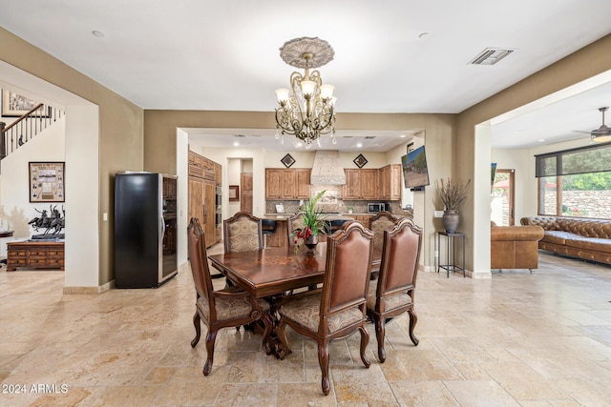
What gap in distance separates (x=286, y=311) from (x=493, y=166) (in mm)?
7417

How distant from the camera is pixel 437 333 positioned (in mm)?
2727

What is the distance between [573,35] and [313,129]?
8.32 ft

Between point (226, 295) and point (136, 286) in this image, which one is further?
point (136, 286)

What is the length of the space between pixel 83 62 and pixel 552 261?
8702 millimetres

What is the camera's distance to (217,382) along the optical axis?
198cm

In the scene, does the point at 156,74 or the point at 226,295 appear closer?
the point at 226,295

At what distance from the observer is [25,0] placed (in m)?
2.13

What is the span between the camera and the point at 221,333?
107 inches

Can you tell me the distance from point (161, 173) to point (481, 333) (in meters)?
4.66

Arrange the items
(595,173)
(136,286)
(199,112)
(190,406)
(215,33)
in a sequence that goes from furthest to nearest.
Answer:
1. (595,173)
2. (199,112)
3. (136,286)
4. (215,33)
5. (190,406)

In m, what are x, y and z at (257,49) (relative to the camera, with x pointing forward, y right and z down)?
(2.82, -0.49, -1.57)

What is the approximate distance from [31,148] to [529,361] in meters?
8.15

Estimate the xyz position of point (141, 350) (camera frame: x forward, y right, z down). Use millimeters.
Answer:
(2408, -1419, 1274)

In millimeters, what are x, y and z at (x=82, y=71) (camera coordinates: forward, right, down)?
(3350, -2688, -1600)

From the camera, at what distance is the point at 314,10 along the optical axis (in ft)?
7.30

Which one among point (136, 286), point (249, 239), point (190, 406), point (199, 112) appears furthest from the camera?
point (199, 112)

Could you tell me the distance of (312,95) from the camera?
2844mm

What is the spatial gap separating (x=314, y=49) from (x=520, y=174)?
7993 mm

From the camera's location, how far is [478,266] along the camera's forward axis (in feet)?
15.2

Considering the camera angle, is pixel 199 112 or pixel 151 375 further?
pixel 199 112

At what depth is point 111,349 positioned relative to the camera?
2418 mm

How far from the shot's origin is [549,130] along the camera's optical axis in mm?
5898
